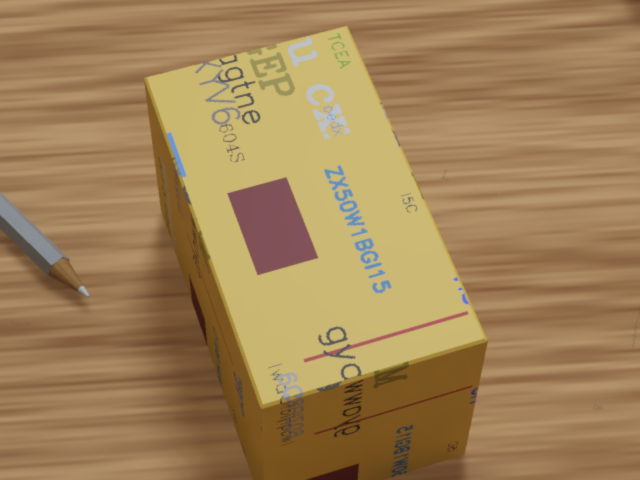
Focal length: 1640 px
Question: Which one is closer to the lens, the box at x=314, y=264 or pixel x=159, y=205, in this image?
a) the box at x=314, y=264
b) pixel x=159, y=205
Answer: a)

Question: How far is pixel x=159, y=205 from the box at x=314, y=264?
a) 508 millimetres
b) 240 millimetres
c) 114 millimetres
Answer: c)

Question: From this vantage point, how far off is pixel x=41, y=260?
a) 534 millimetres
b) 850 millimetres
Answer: a)

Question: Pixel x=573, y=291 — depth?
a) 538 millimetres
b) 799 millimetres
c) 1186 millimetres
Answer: a)

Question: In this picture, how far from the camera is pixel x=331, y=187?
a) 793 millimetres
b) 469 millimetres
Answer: b)

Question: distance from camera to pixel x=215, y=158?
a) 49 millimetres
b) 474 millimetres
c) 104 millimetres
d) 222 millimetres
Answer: b)

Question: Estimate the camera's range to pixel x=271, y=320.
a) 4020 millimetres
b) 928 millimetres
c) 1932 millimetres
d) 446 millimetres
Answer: d)

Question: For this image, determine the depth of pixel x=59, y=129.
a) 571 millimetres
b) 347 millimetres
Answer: a)

